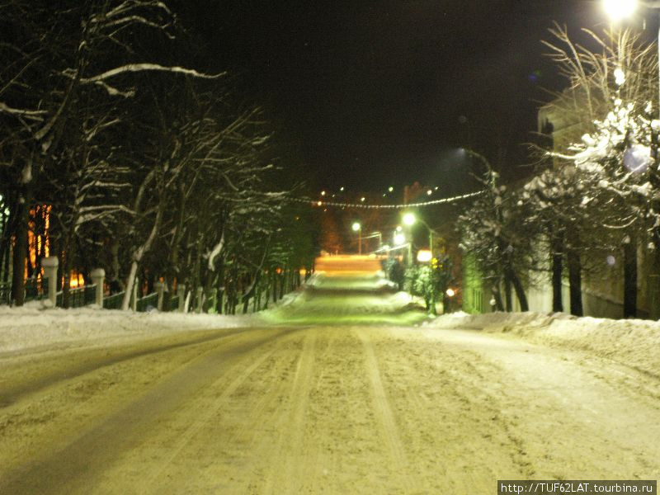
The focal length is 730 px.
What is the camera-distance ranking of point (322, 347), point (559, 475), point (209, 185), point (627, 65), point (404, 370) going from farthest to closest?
point (209, 185) → point (627, 65) → point (322, 347) → point (404, 370) → point (559, 475)

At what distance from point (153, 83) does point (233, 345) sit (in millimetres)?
17754

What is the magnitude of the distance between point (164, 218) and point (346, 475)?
3107 centimetres

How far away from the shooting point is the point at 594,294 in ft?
99.9

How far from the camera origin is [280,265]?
58531 mm

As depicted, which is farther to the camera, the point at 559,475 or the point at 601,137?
the point at 601,137

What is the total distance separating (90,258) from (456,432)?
91.6ft

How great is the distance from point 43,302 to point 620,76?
15876 mm

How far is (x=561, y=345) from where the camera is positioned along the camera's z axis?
47.2ft

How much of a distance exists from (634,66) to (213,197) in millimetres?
21957

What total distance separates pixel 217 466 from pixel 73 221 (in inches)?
762

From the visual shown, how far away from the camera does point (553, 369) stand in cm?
1075

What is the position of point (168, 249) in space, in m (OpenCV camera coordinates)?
(-7.77, 0.10, 35.28)

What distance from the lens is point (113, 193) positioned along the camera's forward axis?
31.0 metres

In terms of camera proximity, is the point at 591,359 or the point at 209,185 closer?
the point at 591,359

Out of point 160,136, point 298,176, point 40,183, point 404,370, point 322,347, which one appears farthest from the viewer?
point 298,176

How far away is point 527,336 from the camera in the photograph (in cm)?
1717

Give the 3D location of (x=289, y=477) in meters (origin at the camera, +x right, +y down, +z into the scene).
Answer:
(-0.33, 1.85, 5.90)

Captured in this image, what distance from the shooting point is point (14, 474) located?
602 centimetres

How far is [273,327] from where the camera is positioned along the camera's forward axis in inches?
979

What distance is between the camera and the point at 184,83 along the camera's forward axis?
98.5 ft

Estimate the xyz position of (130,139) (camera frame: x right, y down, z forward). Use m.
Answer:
(-8.31, -4.53, 30.55)

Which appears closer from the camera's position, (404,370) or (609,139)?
(404,370)
